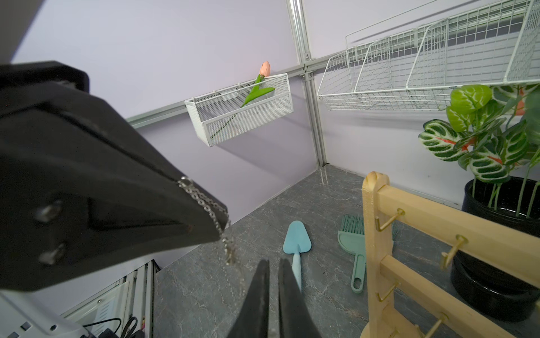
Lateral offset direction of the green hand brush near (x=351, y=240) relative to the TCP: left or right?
right

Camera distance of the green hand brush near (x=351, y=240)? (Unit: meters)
0.46 m

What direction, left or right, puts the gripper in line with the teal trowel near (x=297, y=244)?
right

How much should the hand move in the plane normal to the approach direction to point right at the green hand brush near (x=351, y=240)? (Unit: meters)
right by 0.19 m and down by 0.27 m

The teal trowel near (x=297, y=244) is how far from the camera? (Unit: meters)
0.48 m

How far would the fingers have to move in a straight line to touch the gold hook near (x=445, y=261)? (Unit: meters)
0.11 m

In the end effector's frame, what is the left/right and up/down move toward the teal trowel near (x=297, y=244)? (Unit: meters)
right by 0.06 m and down by 0.30 m

